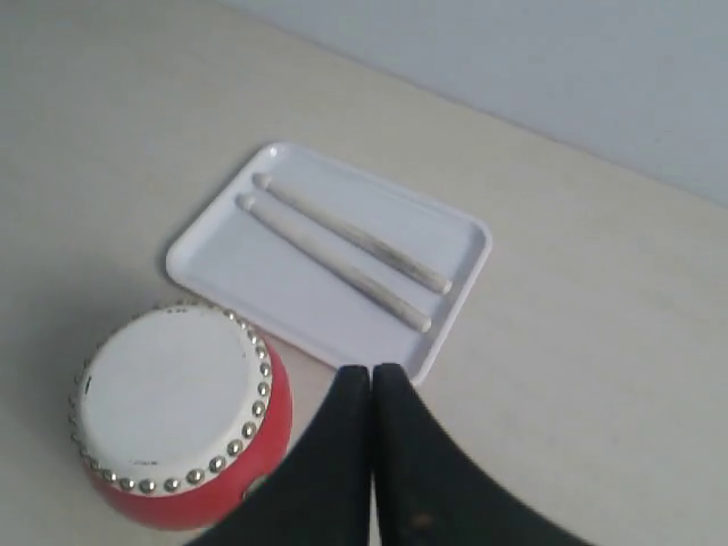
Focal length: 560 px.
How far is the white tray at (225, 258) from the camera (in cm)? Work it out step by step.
True span ≈ 26.7 cm
Edges: (216, 197), (454, 318)
Span in pixels = √((454 - 216)² + (318 - 197)²) = 267 px
Distance = focal length · true span / span in pixels = 560 · 26.7 / 267 = 56.0 cm
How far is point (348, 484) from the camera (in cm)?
7.4
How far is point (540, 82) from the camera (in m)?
0.58
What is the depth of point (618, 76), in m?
0.53
